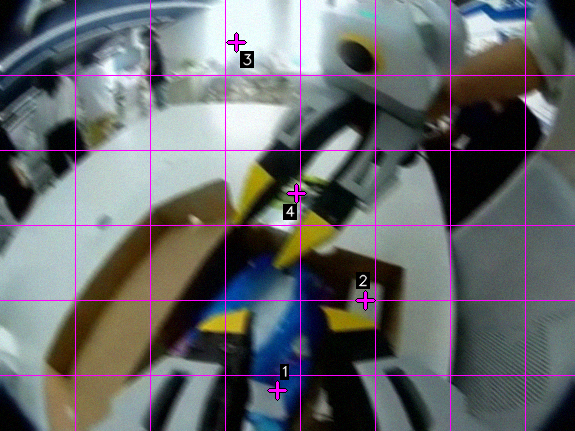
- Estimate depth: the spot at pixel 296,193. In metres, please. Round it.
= 0.35
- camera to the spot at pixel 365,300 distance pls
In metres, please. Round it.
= 0.15
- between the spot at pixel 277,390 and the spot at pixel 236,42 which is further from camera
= spot at pixel 236,42
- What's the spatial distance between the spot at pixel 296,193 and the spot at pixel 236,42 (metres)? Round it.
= 4.76
